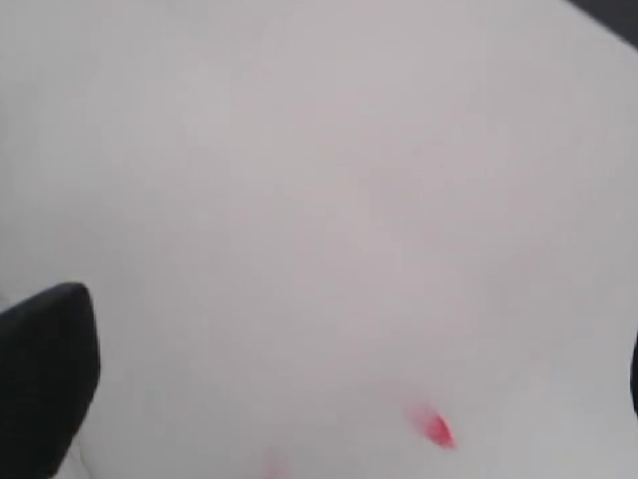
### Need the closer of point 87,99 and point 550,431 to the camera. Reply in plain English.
Out of point 87,99 and point 550,431, closest to the camera is point 550,431.

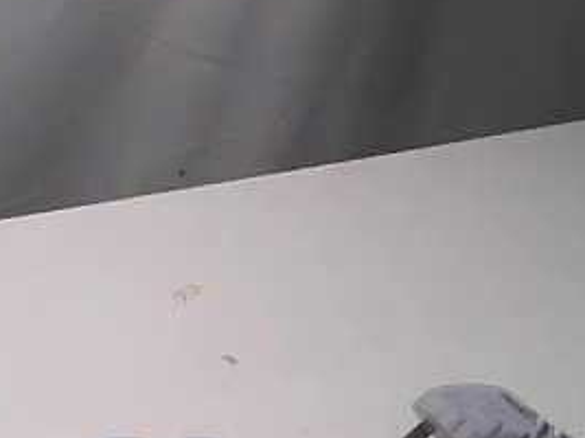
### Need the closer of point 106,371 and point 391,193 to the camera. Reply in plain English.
Out of point 106,371 and point 391,193, closest to the camera is point 106,371.

